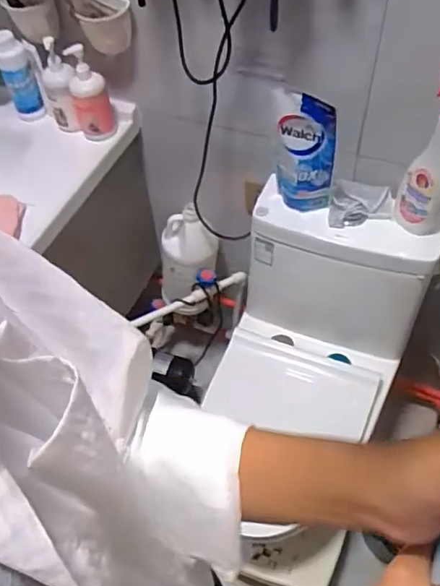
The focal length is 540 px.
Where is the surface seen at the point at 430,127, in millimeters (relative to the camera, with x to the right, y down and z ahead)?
(393, -301, 1051)

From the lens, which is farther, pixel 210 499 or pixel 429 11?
pixel 429 11

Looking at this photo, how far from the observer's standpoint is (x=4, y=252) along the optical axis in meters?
0.323

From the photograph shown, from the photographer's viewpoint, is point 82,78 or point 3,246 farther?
point 82,78

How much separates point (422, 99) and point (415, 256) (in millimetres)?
283

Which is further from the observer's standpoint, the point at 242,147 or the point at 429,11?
the point at 242,147

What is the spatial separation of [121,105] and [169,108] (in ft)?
0.357

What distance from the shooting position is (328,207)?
1125mm

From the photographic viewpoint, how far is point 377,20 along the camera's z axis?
37.26 inches

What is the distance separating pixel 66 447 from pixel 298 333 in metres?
1.154

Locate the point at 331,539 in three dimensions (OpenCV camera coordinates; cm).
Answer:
(26.6, 58.7, 122.1)

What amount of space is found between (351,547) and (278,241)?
796 millimetres

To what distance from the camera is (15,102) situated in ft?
4.218

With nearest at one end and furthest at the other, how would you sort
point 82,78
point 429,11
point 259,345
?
point 429,11 < point 82,78 < point 259,345

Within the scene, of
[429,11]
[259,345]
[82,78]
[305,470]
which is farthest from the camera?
[259,345]

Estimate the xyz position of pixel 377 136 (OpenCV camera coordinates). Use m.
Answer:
(0.314, -0.304, 1.119)

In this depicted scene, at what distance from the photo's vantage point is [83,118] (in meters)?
1.198

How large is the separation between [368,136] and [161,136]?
47.0 centimetres

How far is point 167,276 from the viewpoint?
57.13 inches

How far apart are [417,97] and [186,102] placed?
1.600 ft

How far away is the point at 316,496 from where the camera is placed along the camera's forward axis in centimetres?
29.0

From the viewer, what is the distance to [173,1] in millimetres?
1049

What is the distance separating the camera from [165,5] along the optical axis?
106.5 cm
